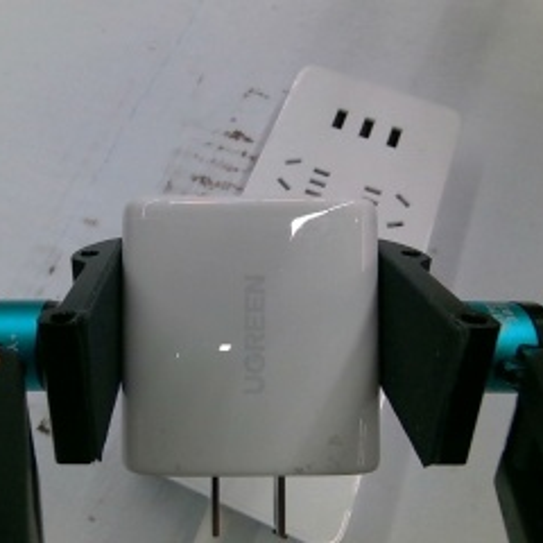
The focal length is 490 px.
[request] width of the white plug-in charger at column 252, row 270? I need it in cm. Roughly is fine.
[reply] ~5cm
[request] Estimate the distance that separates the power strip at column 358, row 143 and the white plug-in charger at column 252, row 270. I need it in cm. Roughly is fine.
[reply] ~18cm
